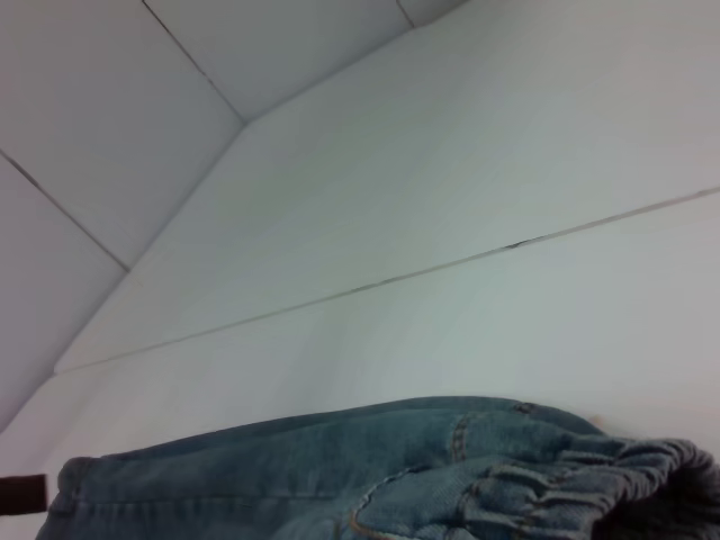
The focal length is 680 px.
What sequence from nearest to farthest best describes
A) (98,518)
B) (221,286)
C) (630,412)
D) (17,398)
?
(630,412) < (98,518) < (221,286) < (17,398)

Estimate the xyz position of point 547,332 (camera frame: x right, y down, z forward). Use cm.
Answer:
(10.0, 3.3, 37.8)

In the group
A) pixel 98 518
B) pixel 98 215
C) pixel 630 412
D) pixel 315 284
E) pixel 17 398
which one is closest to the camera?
pixel 630 412

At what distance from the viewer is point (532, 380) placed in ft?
1.178

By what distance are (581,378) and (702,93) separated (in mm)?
234

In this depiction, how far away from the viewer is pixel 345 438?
1.306ft

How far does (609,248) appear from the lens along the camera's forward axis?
0.398 metres

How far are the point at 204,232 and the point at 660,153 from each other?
645mm

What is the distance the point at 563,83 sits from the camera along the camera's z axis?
59.0 cm

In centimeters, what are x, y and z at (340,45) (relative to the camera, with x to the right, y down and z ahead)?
(-4.1, -35.8, 107.6)

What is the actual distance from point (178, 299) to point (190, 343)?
13.4 cm

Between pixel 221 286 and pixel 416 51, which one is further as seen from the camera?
pixel 416 51

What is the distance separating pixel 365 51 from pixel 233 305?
0.560 metres

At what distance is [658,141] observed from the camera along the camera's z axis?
1.458ft

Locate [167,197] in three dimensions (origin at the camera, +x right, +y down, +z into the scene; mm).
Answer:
(-317, -121, 1091)

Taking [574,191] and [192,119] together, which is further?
[192,119]

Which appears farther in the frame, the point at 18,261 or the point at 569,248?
the point at 18,261

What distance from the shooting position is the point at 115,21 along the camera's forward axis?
1070 mm

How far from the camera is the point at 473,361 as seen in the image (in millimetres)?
398

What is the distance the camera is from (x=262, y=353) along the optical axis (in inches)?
22.33

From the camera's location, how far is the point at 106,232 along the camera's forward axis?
1005 millimetres

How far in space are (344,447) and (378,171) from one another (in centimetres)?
37.4

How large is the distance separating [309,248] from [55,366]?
17.40 inches
